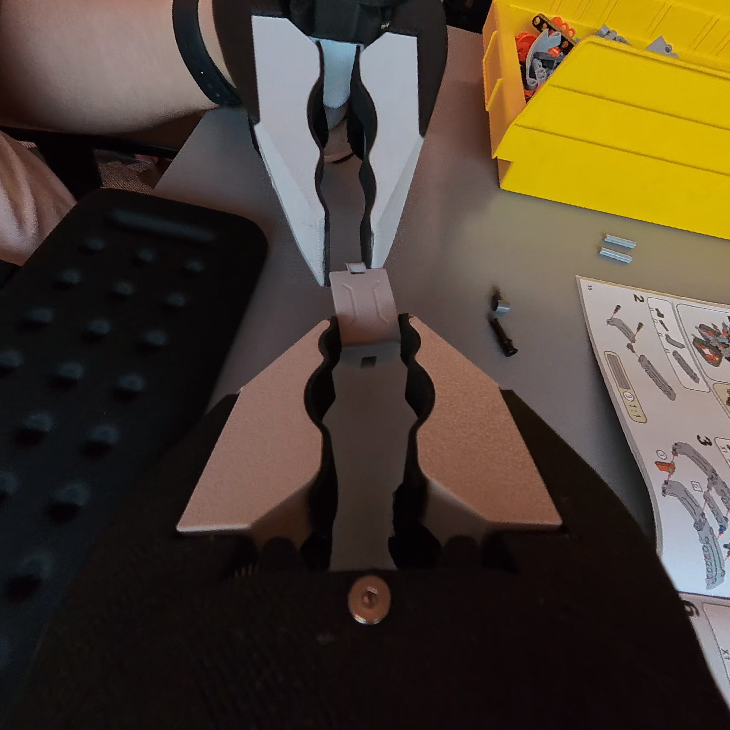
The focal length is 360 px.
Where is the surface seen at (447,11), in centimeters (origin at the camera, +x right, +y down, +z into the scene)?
(35.5, -152.6, 145.9)

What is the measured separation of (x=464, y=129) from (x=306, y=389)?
311 millimetres

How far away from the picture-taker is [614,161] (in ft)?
0.760

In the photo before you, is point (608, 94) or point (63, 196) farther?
point (63, 196)

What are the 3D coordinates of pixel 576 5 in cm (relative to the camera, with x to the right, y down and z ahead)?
(18.9, -32.2, 29.9)

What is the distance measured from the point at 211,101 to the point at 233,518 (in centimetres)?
29.2

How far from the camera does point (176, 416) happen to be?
5.93 inches

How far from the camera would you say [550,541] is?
0.202 ft

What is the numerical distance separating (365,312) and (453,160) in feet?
0.700

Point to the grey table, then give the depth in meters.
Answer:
(479, 212), 0.255 meters

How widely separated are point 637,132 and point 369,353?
0.754 ft

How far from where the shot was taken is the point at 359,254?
0.223 m

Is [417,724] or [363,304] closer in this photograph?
[417,724]

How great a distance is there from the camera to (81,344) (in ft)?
0.500

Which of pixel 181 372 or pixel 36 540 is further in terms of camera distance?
pixel 181 372

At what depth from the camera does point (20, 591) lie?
0.385 feet

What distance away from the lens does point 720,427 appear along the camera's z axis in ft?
0.621

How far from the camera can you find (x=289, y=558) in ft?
0.196
